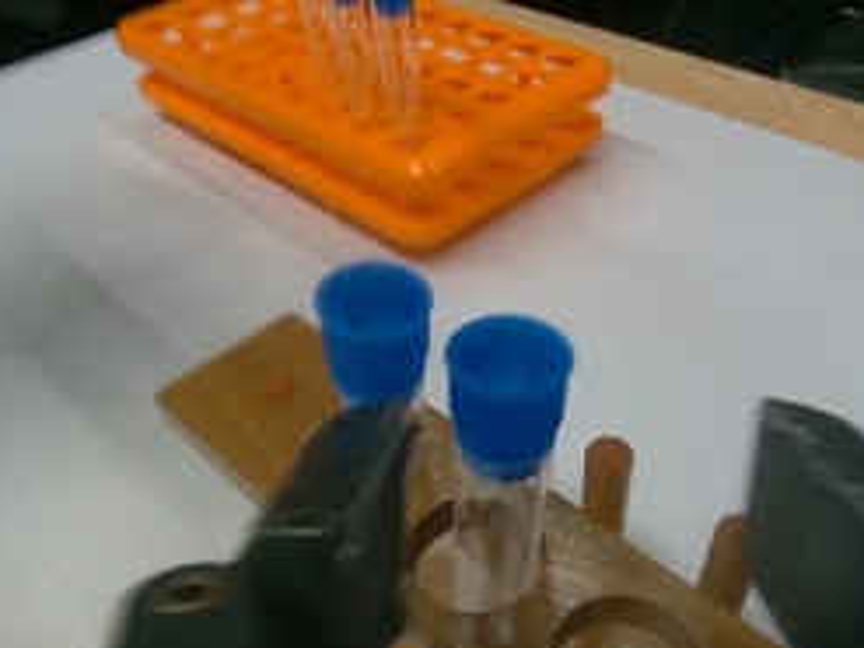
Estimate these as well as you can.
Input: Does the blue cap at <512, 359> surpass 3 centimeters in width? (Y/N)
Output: N
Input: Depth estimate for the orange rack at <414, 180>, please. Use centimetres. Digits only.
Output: 28.6
